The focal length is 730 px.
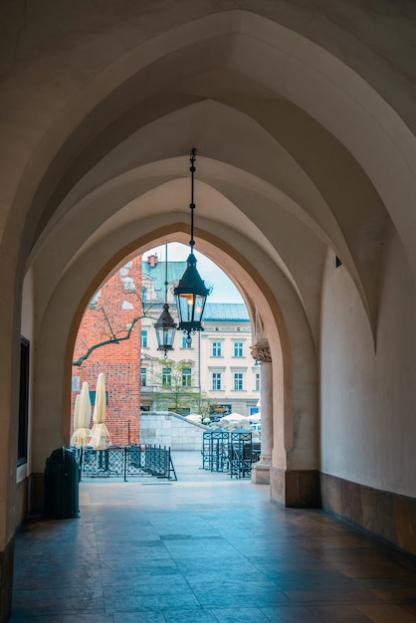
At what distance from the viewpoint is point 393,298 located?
8820 mm

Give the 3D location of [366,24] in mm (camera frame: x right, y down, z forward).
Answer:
(1237, -2237, 5664)

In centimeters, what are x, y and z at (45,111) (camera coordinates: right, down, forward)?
(-120, -147, 535)

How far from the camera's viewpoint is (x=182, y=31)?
552 centimetres

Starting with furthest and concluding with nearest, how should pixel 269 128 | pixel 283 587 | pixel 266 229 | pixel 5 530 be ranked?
pixel 266 229
pixel 269 128
pixel 283 587
pixel 5 530

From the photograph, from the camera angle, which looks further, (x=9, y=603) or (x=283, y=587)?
(x=283, y=587)

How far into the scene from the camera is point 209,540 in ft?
28.0

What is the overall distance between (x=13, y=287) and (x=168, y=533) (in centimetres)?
477

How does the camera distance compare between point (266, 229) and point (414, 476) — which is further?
point (266, 229)

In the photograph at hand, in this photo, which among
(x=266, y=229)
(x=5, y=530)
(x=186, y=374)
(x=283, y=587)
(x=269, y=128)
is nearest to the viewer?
(x=5, y=530)

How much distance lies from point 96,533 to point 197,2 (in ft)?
21.0

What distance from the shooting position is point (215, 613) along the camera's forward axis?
218 inches

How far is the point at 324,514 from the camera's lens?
11148 millimetres

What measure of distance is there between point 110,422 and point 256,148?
1824 cm

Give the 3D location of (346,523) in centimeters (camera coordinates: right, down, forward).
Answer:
(194, 297, 1015)

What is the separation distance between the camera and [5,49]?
209 inches

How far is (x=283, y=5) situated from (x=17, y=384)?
11.6 feet

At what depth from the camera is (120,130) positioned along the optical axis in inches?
293

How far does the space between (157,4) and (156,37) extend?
0.85ft

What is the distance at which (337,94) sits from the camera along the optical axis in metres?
6.02

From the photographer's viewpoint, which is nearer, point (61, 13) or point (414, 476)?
point (61, 13)

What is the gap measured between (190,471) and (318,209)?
12.0m

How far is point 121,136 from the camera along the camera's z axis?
7504mm
